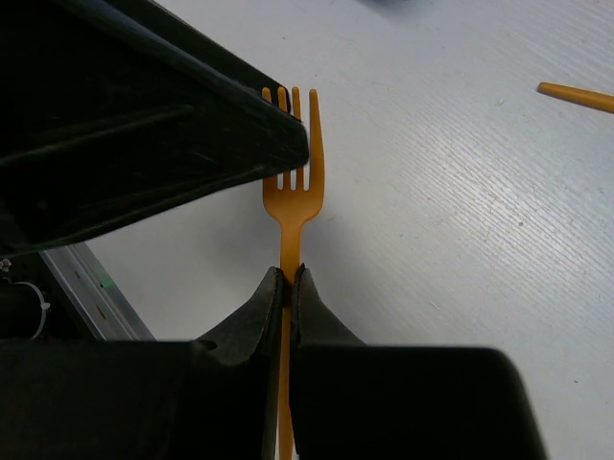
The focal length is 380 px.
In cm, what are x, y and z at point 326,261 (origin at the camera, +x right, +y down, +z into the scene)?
(1.6, 2.1, 30.8)

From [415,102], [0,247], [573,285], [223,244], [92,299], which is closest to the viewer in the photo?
[0,247]

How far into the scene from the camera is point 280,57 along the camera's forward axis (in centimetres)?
33.6

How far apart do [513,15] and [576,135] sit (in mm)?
99

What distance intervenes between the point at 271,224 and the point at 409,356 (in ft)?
0.98

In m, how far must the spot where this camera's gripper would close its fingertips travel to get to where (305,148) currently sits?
0.06

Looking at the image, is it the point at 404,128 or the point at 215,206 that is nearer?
the point at 404,128

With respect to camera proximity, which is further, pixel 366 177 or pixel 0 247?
pixel 366 177

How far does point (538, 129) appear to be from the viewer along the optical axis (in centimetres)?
26.0

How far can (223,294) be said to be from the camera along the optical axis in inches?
13.40

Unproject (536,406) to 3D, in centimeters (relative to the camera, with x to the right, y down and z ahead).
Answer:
(15.4, 11.5, 24.9)

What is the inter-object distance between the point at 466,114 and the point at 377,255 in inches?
4.89

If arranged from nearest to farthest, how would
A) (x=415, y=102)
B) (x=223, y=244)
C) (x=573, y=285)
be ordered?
1. (x=573, y=285)
2. (x=415, y=102)
3. (x=223, y=244)

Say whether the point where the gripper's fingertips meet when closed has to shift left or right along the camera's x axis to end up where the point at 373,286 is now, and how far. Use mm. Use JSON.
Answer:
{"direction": "right", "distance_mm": 58}

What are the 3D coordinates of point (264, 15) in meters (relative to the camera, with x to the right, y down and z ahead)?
(-0.040, -0.204, 0.345)

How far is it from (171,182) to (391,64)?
0.25 metres

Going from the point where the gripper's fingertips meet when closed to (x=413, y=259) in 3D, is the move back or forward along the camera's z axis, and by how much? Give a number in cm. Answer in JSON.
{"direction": "forward", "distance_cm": 13.4}

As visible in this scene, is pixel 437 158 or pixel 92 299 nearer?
pixel 437 158

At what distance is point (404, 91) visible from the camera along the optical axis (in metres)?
0.29

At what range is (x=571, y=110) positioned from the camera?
0.832 feet

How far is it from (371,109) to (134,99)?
9.40 inches

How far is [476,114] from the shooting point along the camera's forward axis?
0.28 m

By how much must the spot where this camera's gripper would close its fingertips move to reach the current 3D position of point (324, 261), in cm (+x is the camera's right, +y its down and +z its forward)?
(2.1, 0.4, 15.9)

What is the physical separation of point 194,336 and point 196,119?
288 mm

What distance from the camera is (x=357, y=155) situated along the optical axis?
0.999 ft

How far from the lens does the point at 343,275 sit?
0.991 feet

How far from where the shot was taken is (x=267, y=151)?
109mm
